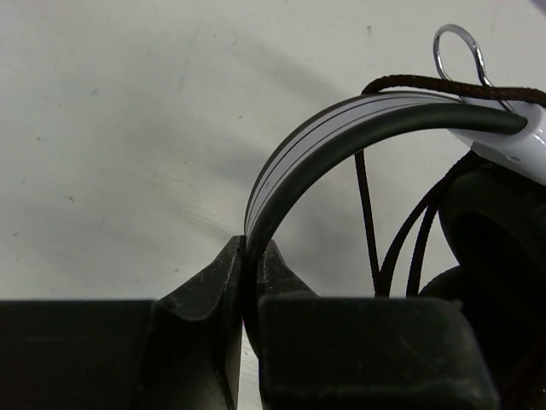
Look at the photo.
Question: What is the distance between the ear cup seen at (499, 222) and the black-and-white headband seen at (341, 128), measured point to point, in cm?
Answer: 8.5

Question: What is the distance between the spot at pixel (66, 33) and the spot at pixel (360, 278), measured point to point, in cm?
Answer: 32.1

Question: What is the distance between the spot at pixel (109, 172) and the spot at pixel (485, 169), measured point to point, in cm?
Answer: 24.1

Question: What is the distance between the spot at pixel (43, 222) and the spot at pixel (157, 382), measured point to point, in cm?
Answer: 24.6

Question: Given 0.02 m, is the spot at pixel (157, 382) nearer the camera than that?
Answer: Nope.

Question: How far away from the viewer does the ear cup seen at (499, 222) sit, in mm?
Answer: 142

